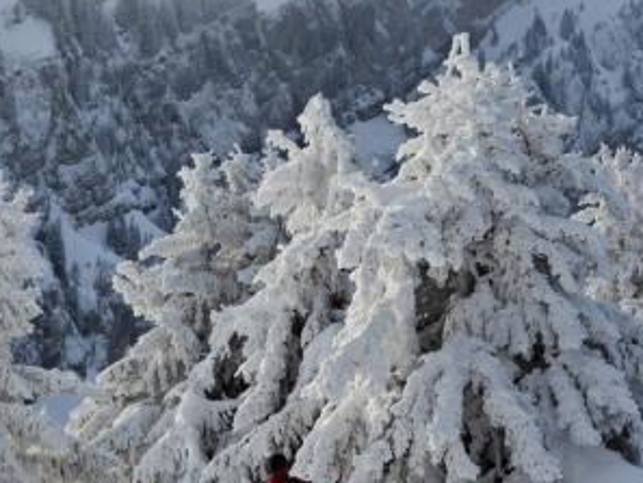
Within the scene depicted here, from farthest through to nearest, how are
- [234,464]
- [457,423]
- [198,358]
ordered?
1. [198,358]
2. [234,464]
3. [457,423]

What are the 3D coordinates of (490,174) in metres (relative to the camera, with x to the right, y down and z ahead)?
(2.21, -0.88, 15.15)

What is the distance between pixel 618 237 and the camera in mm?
59305

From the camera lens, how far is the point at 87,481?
851 inches

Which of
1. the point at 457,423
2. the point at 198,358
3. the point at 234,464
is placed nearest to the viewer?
the point at 457,423

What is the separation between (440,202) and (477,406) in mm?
2836

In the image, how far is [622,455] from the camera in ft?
53.6

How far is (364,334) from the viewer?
48.8 ft

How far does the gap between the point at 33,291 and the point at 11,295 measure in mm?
519

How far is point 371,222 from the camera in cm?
1542

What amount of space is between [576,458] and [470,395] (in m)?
1.73

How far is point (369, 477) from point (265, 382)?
5311 mm

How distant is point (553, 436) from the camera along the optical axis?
15.7 metres

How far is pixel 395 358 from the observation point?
611 inches

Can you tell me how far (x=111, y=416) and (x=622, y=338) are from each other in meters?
13.3

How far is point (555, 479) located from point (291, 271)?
586 cm

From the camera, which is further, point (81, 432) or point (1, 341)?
point (81, 432)

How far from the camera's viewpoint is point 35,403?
2241 centimetres

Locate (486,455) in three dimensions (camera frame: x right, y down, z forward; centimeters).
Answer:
(226, 294, 1598)

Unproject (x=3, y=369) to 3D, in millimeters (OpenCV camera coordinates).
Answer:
(-5391, 2165, 19949)

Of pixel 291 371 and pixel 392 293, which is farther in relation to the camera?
pixel 291 371

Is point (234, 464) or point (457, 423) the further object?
point (234, 464)

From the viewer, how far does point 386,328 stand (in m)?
15.1
